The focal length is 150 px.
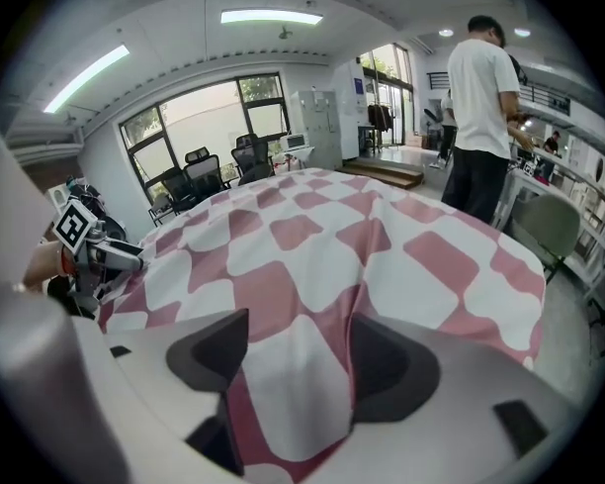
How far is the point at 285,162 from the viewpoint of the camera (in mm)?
2607

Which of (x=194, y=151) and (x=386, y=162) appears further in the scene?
(x=386, y=162)

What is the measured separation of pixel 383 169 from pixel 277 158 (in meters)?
1.976

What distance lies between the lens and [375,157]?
3.146 meters

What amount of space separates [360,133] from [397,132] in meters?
2.852

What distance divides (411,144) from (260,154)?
6.136m

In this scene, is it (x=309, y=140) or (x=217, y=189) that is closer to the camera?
(x=217, y=189)

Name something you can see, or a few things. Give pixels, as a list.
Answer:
- standing person (482, 103)

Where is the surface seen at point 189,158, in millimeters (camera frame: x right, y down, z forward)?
(-1518, -1111, 1546)

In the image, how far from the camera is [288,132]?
9.967 feet

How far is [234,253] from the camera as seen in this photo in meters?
0.152

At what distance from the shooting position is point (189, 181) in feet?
5.447

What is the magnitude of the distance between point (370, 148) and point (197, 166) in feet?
14.172

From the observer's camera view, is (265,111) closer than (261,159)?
No

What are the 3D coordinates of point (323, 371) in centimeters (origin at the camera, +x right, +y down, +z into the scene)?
(1.6, 9.6, 8.9)

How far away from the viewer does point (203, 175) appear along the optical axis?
1712 mm

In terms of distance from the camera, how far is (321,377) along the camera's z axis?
0.080 metres

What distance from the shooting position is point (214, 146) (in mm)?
2518
